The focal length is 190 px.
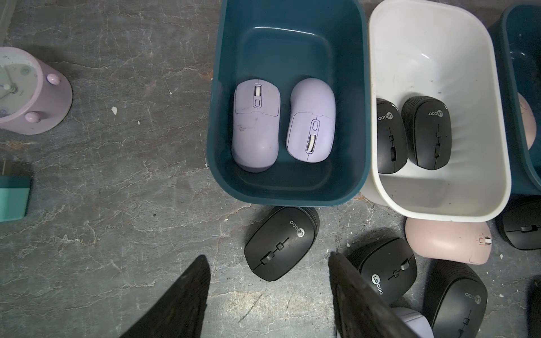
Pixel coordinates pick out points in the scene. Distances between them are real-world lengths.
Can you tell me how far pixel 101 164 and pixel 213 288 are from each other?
0.196m

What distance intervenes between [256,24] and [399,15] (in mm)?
189

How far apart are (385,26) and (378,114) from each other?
0.119m

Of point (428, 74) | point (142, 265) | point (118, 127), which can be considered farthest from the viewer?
point (428, 74)

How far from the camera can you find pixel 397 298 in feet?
0.721

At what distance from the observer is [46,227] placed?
0.215m

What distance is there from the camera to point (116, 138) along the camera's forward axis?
0.237m

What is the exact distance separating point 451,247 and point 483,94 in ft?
0.596

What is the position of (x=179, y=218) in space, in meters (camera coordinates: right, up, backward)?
(-0.110, -0.064, -0.230)

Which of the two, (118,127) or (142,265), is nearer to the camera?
(142,265)

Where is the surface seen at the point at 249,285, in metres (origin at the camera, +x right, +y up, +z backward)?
(-0.024, -0.138, -0.226)

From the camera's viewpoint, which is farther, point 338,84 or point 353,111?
point 338,84

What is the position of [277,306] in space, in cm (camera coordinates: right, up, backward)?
(0.9, -16.1, -22.5)

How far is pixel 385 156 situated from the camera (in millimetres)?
240

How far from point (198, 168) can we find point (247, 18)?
196mm

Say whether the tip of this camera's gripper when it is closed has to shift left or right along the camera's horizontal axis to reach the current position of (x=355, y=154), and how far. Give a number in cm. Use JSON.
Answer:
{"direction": "right", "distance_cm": 9.5}

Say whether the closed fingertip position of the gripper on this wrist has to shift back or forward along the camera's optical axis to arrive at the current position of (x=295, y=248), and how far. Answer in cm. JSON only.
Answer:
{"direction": "forward", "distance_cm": 11.5}

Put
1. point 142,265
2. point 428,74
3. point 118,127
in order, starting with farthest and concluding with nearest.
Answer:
point 428,74 → point 118,127 → point 142,265

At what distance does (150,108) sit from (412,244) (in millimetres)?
378

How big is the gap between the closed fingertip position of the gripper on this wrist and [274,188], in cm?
14.8

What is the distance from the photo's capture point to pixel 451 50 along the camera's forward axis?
26.6 cm

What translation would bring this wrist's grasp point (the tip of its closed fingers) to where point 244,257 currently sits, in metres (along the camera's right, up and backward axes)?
(-0.031, -0.058, -0.135)

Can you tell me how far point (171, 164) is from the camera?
239 mm

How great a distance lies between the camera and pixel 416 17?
24.8cm

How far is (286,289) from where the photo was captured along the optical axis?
22.9cm

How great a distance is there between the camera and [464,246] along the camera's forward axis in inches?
8.78

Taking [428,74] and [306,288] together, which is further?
[428,74]
